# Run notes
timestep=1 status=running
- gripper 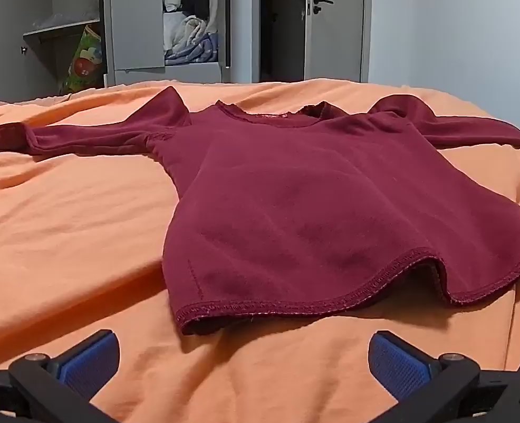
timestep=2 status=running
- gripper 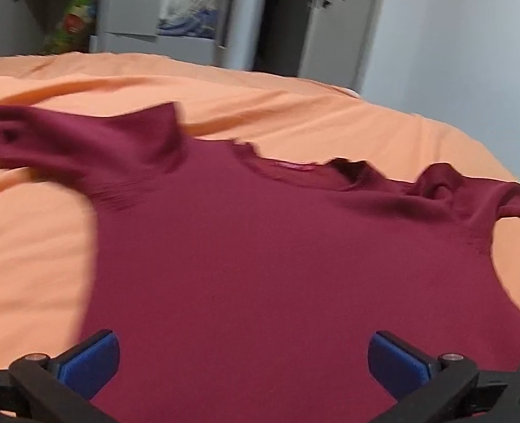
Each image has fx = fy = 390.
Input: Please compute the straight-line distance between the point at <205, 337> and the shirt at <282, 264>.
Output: Approximately 0.10 meters.
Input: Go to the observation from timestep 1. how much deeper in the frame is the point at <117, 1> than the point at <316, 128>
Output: Approximately 2.01 meters.
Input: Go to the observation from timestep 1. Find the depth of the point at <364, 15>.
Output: Approximately 2.82 meters.
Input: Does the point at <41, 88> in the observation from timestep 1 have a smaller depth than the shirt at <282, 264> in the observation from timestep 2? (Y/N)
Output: N.
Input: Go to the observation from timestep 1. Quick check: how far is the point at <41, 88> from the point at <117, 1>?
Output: Approximately 1.14 meters.
